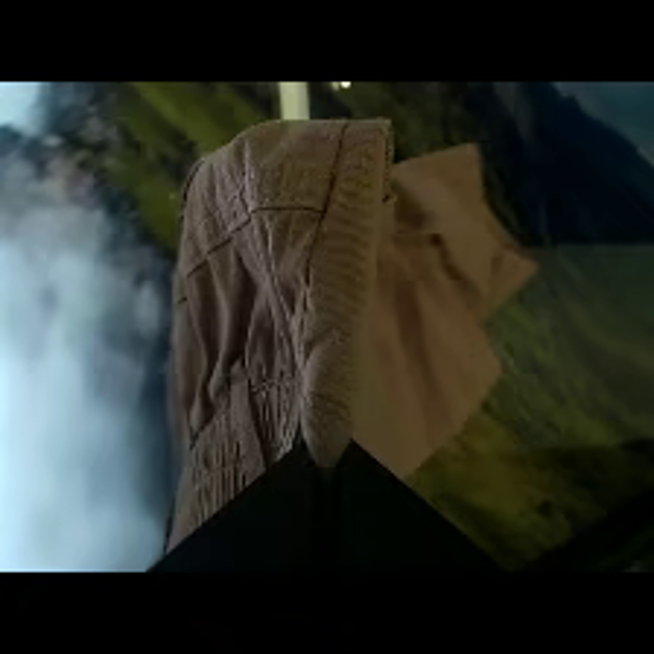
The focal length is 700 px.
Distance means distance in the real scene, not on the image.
The distance of the spot at x=448, y=500 from the spot at x=436, y=100 is about 281mm.
The camera is separated from the spot at x=436, y=100 by 500mm.
From the look of it, the spot at x=448, y=500 is 476mm from the camera.
